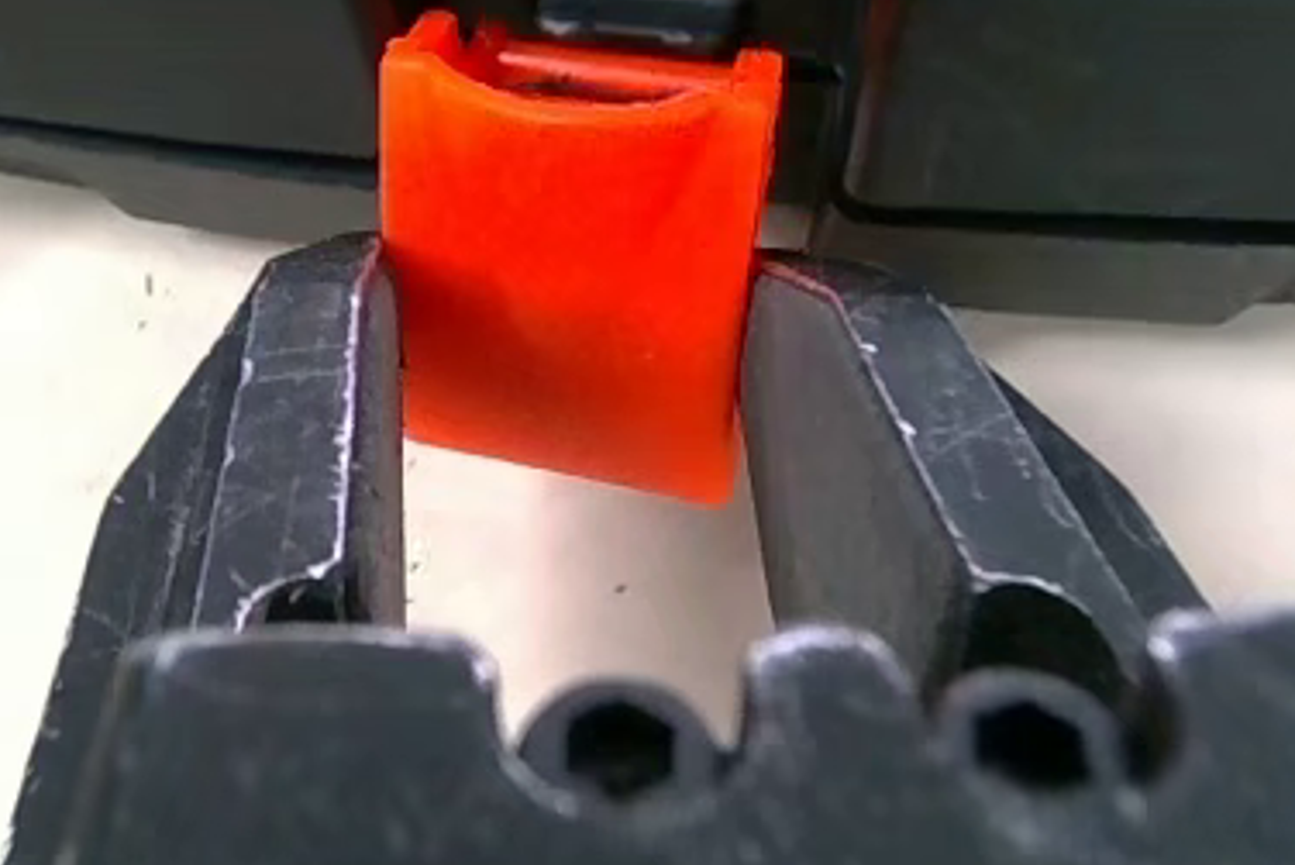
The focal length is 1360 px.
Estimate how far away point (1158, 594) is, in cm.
6.5
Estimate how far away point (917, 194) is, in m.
0.11
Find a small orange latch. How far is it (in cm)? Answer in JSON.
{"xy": [573, 194], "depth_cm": 9.6}
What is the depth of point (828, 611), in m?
0.08
